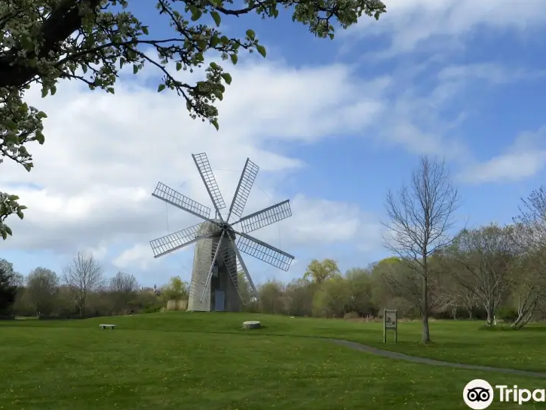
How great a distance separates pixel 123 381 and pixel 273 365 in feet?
20.0

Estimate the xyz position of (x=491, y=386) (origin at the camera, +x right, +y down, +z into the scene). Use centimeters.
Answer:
(633, 525, 1510)

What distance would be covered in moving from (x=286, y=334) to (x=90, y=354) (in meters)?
17.0

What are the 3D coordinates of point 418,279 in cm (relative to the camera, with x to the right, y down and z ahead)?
(1512, 777, 5444)

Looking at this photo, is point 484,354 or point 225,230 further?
point 225,230

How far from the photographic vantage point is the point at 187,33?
14.3 ft

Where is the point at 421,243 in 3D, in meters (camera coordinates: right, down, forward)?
(8.61, 2.23, 30.34)

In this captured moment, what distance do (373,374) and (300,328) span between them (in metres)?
25.2

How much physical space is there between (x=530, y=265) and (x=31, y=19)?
145 ft

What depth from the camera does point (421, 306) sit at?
3140cm

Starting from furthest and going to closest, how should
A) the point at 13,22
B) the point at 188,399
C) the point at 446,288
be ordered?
the point at 446,288 > the point at 188,399 > the point at 13,22

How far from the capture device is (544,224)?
3814 centimetres

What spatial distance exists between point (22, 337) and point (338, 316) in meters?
49.0

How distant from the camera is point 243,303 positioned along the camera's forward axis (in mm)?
58681

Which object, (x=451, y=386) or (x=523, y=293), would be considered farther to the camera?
(x=523, y=293)

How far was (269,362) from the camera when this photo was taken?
22.2 m

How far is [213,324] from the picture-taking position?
151 feet

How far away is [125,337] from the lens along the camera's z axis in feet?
110

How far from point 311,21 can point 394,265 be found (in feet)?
242

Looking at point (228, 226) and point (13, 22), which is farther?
point (228, 226)

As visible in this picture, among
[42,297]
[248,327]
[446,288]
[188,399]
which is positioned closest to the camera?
[188,399]

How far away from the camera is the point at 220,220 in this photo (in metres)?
53.5

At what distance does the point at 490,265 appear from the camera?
156 ft
